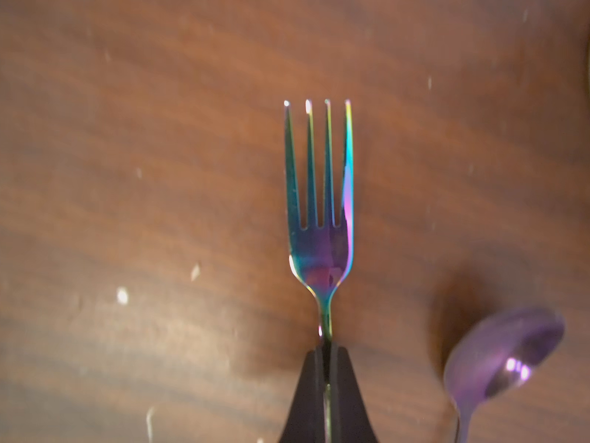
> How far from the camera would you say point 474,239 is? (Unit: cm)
9.2cm
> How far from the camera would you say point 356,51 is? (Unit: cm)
8.4cm
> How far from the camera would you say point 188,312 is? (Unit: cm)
9.9cm
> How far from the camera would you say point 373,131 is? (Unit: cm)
8.9cm
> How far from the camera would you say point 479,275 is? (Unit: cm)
9.4cm
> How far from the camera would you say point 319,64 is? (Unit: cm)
8.6cm
